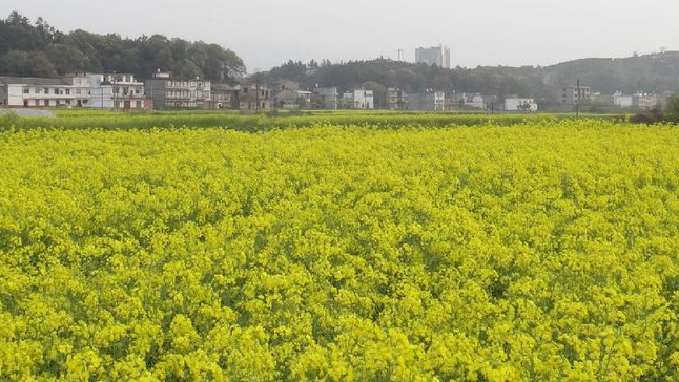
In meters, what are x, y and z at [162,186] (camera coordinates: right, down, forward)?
(-3.18, -0.10, 13.86)

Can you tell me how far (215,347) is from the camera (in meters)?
5.71

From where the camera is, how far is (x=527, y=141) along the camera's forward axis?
21.1m

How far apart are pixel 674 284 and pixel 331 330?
4017 millimetres

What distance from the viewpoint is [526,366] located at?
5283mm

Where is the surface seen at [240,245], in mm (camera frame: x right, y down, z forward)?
(-1143, 620, 8897)

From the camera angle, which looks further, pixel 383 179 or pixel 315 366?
pixel 383 179

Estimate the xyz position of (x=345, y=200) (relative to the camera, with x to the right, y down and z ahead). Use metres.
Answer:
(0.10, 0.15, 12.06)

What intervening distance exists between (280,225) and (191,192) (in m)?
2.55

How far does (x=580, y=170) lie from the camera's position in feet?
48.3

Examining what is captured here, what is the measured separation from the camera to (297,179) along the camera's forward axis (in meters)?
14.6

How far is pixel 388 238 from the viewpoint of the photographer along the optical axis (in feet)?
30.1

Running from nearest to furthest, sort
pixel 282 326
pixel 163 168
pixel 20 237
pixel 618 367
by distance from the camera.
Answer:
pixel 618 367
pixel 282 326
pixel 20 237
pixel 163 168

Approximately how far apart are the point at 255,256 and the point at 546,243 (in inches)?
139

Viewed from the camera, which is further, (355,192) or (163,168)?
(163,168)

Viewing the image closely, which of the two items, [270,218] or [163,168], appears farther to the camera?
[163,168]

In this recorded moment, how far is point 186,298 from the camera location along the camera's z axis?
7140 mm

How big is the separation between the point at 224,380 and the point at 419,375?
4.01ft

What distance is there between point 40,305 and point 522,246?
5.18 m

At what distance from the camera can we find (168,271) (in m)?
7.55

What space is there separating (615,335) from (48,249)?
23.0 feet

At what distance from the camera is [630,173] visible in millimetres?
14605

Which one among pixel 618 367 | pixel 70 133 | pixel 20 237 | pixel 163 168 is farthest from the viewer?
pixel 70 133
